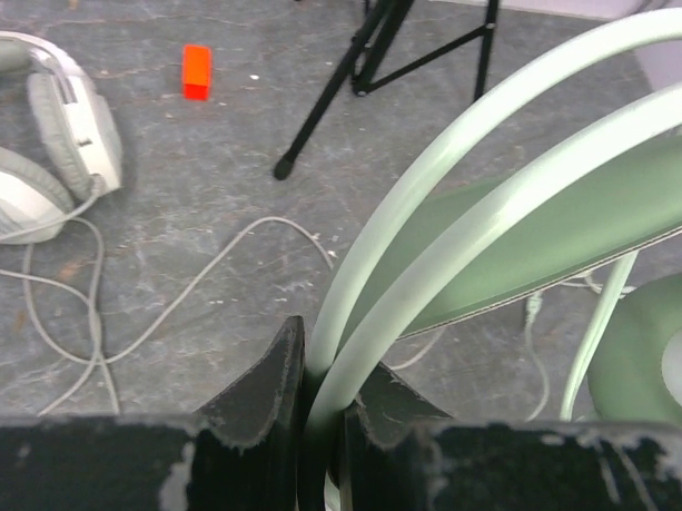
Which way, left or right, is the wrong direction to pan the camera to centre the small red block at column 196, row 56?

right

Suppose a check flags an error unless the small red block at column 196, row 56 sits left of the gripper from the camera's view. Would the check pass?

yes

